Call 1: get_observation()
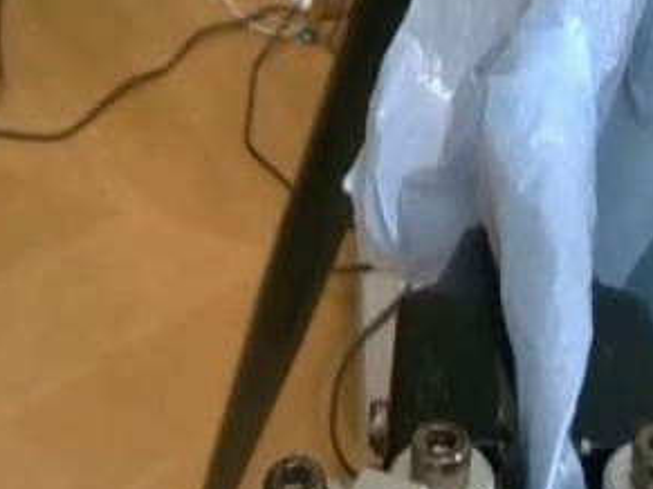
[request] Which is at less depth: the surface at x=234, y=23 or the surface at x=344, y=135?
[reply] The surface at x=344, y=135
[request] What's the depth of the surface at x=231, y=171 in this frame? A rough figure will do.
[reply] ~115 cm
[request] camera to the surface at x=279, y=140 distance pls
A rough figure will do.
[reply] ~120 cm
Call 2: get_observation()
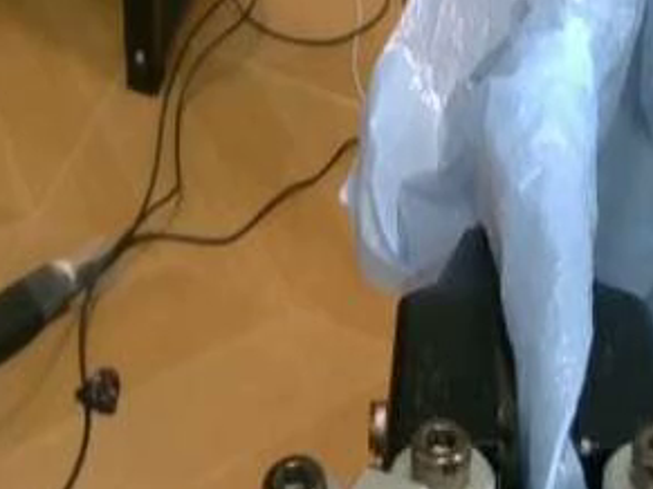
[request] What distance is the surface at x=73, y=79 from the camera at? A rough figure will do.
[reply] ~132 cm
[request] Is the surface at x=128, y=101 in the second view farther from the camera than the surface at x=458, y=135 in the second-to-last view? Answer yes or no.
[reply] Yes
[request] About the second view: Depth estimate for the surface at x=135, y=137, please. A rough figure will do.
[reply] ~127 cm
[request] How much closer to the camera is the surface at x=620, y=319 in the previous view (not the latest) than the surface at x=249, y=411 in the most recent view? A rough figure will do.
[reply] 92 cm
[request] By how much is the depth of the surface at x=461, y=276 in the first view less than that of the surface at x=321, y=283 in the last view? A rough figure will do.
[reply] 104 cm
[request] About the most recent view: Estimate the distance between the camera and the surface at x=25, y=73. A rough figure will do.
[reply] ~132 cm
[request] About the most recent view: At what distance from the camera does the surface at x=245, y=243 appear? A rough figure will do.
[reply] ~118 cm
